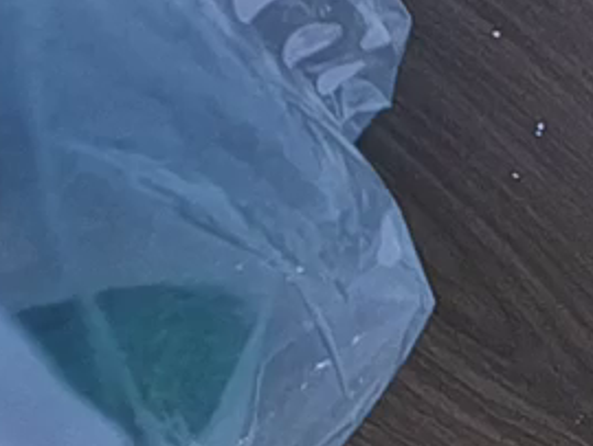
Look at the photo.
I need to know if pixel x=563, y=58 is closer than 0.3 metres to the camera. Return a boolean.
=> False
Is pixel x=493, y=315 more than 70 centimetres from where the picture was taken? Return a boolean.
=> False
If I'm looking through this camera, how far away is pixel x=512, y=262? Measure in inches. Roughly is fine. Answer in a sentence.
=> From the lens, pixel x=512, y=262 is about 15 inches away.
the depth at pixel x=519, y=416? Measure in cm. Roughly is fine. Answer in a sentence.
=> Relative to the camera, pixel x=519, y=416 sits at a depth of 37 centimetres.
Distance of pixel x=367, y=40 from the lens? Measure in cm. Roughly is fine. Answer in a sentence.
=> Pixel x=367, y=40 has a depth from the camera of 38 centimetres.
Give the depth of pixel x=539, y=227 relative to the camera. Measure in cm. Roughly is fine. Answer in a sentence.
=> From where the picture was taken, pixel x=539, y=227 is about 40 centimetres away.
